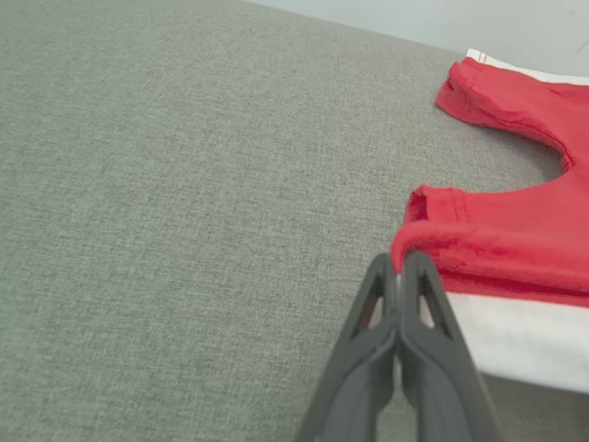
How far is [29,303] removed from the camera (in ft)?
0.563

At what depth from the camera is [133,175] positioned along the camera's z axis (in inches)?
8.46

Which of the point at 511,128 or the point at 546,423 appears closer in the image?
the point at 546,423

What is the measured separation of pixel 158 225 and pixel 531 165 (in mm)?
191

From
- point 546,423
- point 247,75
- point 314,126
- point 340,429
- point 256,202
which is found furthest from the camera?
point 247,75

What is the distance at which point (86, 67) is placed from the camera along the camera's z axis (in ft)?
0.910

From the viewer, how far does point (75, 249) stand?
0.613 ft

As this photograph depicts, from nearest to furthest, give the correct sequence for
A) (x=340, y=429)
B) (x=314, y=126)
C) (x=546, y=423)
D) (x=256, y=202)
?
(x=340, y=429), (x=546, y=423), (x=256, y=202), (x=314, y=126)

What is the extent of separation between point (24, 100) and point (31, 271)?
0.109m

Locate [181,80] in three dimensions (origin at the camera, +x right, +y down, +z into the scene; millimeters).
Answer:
(-61, -77, 275)

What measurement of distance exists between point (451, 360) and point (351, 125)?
20.2cm

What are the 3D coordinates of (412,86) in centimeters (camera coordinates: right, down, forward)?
(7.6, -8.9, 30.5)

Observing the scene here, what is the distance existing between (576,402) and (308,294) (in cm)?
10.6

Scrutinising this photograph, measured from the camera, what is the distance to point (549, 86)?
300mm

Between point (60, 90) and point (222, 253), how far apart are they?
0.137 meters

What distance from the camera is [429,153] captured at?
0.806 ft

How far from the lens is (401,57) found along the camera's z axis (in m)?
0.346

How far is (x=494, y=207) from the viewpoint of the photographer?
19.0 cm

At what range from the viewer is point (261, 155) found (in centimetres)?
23.1

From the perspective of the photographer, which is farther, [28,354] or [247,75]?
[247,75]

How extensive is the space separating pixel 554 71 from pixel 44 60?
21.64 inches

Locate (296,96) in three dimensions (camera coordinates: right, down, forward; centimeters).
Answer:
(0.1, -7.1, 27.4)
